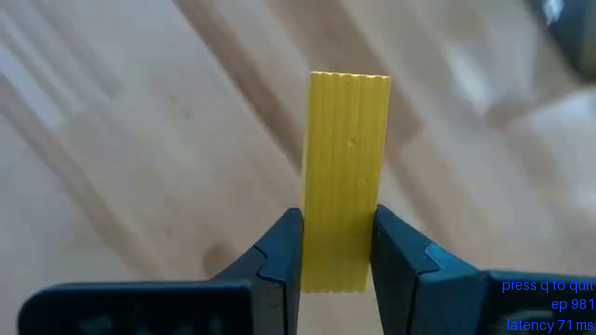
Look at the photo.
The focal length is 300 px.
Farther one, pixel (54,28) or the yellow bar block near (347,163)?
pixel (54,28)
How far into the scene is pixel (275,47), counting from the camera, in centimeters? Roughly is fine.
18
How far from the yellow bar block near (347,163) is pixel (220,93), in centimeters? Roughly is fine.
10
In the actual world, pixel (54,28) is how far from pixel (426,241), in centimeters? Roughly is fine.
19
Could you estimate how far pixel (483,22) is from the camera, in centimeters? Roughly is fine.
22
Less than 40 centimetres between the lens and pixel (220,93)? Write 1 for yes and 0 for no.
1
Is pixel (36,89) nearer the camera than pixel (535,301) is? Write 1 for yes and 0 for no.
0
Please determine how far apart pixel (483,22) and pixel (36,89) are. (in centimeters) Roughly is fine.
28
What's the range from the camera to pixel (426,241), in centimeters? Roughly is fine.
8
